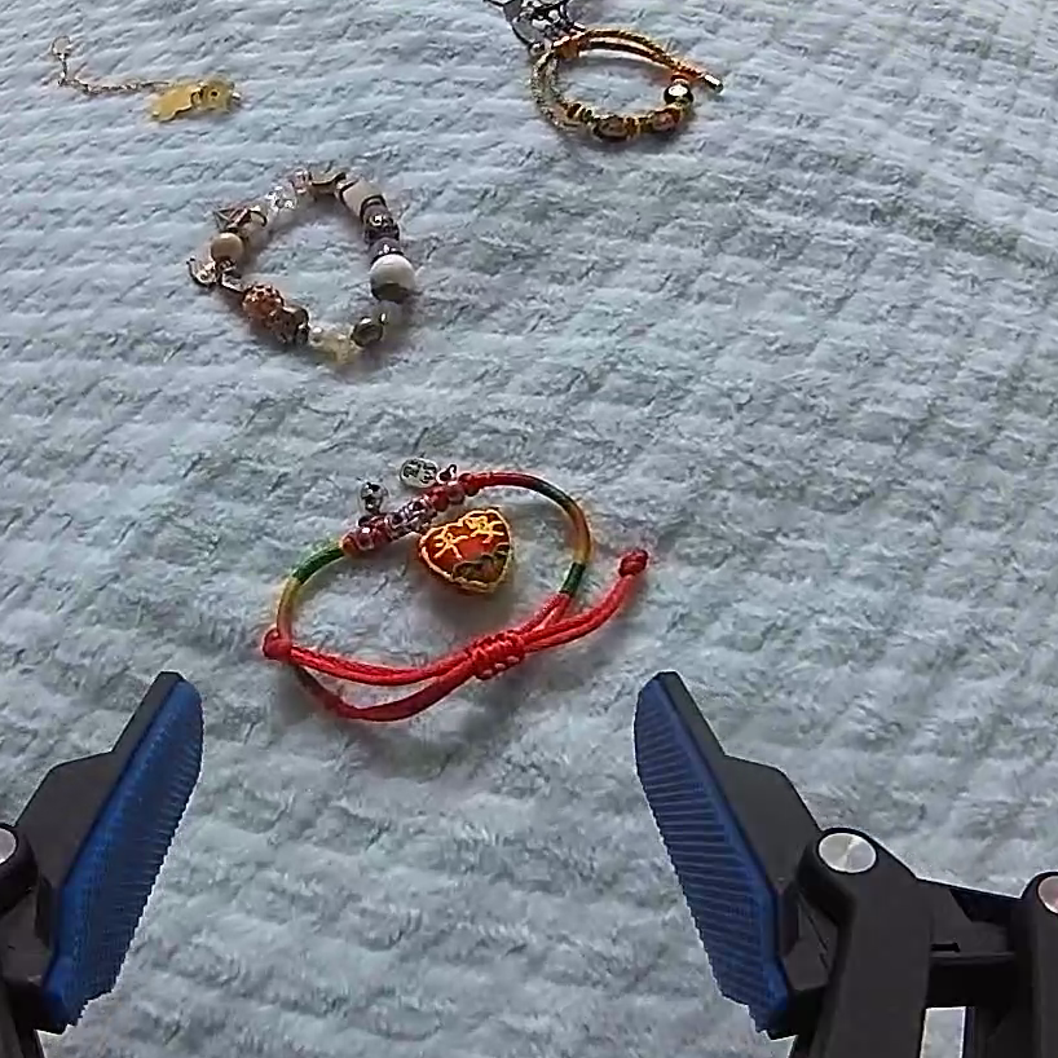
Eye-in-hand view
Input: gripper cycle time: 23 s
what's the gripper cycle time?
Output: 23 s
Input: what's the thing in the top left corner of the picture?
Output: It's a gold-coloured piece of jewellery with a thin chain.
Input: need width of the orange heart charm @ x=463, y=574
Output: ~1.9 centimeters
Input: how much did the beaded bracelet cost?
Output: can't tell from the photo
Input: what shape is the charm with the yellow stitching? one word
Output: heart
